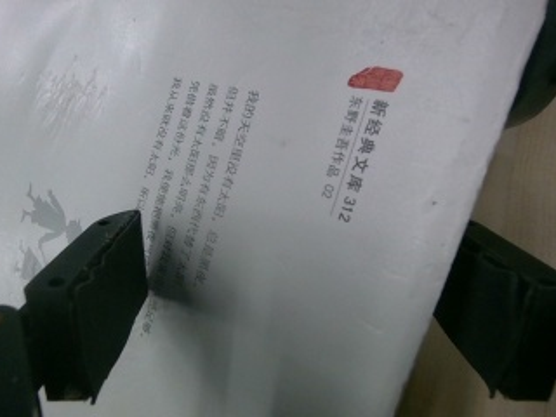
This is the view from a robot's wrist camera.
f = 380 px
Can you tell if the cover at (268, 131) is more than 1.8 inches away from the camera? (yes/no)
Yes
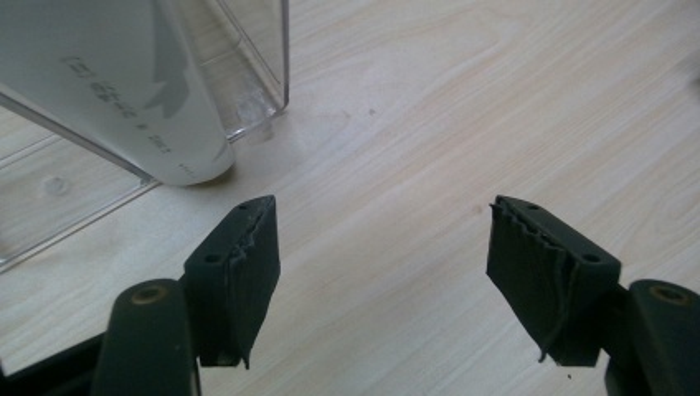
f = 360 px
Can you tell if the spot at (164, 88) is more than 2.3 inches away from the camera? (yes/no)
Yes
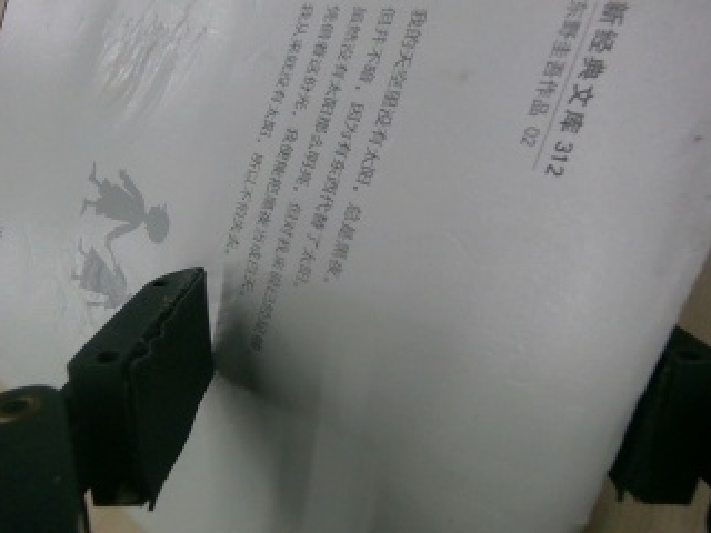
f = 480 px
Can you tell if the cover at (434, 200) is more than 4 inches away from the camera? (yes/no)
No
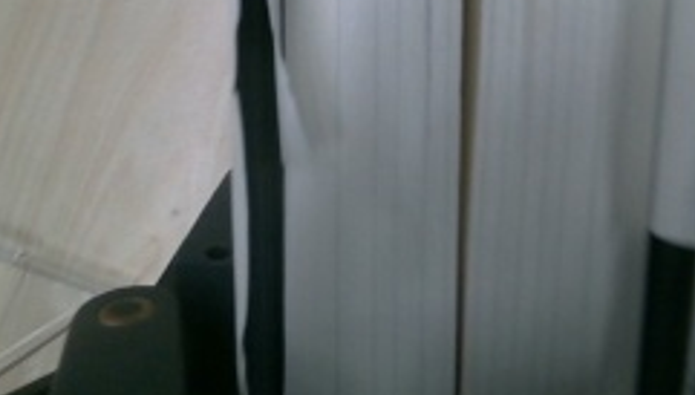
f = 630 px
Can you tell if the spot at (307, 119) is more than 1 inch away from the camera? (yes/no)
Yes
